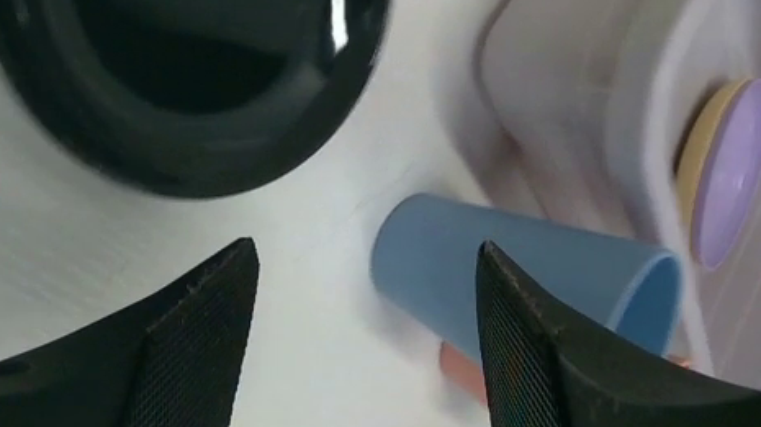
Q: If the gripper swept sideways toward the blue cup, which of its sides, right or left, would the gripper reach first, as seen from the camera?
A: left
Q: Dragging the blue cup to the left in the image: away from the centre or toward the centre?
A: toward the centre
